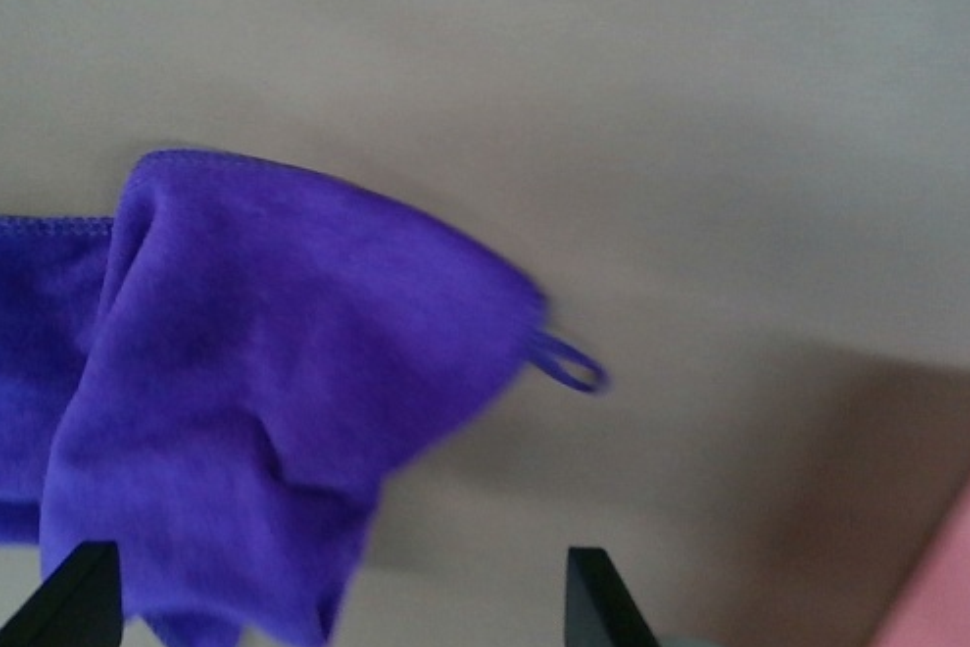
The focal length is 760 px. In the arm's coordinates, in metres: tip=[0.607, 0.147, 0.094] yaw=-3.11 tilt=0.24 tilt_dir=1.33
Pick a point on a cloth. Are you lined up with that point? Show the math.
Cloth: pixel (193, 379)
Spot straight below the gripper: (380, 384)
Offset right in the picture ~ -0.058 m
Offset up in the picture ~ 0.005 m
Picture right, in the arm's axes = (cos(yaw), sin(yaw)) = (cos(-3.11), sin(-3.11)) = (-1.000, -0.032)
Picture up, in the arm's axes = (-sin(yaw), cos(yaw)) = (0.032, -1.000)
Move = offset right * picture right + offset up * picture up = -0.058 * (-1.000, -0.032) + 0.005 * (0.032, -1.000) = (0.058, -0.003) m
New position = tip + move = (0.607, 0.147) + (0.058, -0.003) = (0.665, 0.144) m
Distance to move = sqrt(0.058**2 + (-0.003)**2) = 0.058 m
Lined up (within 0.02 m)? 0.058 >= 0.02, so no
